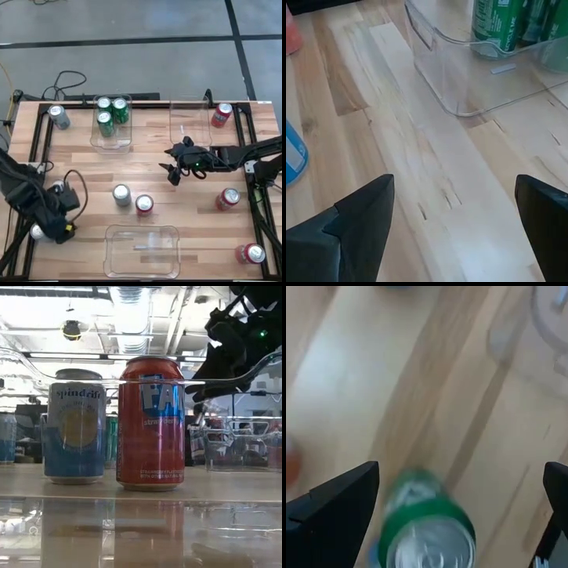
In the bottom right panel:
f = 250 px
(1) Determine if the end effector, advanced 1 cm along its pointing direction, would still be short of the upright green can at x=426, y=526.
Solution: Yes
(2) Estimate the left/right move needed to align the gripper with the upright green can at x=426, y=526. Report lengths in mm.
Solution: Left: 18 mm
